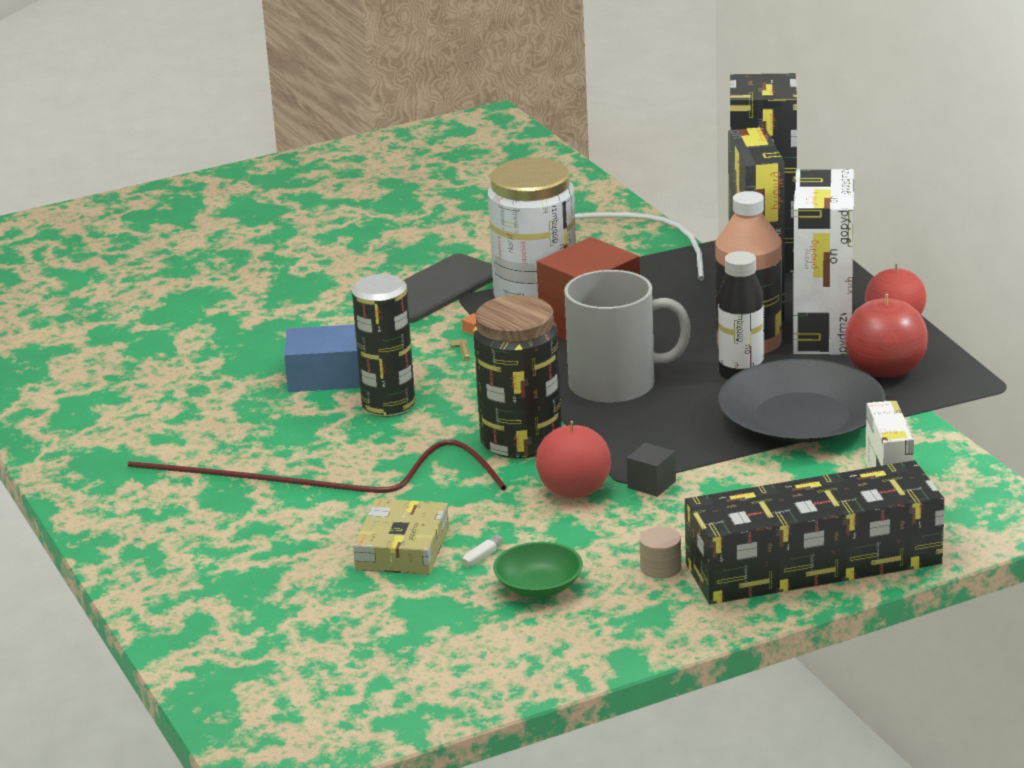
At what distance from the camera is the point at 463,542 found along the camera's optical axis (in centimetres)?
233.4

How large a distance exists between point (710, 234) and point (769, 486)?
261.0 centimetres

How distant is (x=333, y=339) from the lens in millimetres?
2608

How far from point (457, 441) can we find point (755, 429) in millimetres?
284

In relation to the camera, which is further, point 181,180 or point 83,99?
point 83,99

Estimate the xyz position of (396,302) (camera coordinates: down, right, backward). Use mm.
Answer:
(-78, -111, -2490)

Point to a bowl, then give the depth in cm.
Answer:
(538, 568), 228.1 cm

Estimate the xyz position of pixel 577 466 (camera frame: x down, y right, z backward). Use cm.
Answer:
(7.5, 5.9, -235.5)

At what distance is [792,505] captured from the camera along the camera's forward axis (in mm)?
2232

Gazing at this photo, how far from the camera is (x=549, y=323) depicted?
241.4 cm

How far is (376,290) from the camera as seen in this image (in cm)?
249.2

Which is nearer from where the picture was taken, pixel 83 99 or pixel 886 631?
pixel 886 631

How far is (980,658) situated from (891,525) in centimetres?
97.3

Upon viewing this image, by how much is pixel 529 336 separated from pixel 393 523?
0.733ft

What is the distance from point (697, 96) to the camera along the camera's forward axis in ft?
17.86

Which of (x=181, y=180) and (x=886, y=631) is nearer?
(x=181, y=180)

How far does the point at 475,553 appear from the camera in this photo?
2298 millimetres

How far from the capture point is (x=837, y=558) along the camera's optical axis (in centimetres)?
223.4
